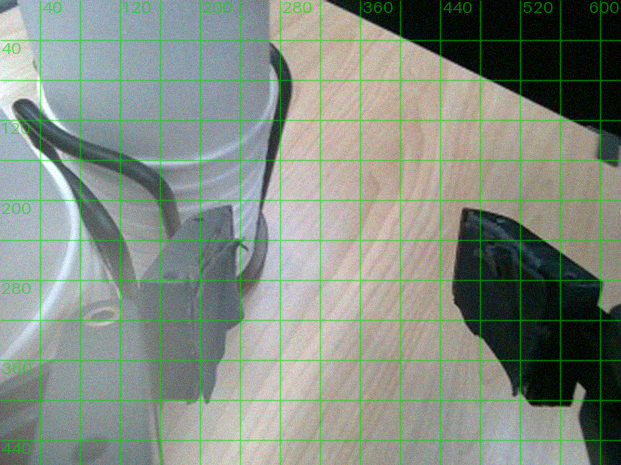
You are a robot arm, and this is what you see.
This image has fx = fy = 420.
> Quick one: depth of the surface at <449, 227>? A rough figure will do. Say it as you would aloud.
twelve inches
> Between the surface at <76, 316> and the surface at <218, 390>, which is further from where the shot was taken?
the surface at <218, 390>
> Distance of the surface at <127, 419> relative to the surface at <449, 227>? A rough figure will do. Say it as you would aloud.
twelve inches
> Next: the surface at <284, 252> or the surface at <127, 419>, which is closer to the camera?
the surface at <127, 419>
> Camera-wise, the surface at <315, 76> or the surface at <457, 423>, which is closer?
the surface at <457, 423>
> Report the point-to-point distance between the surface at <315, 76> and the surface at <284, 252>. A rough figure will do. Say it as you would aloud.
eight inches
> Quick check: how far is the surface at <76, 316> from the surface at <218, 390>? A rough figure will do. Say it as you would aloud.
seven inches
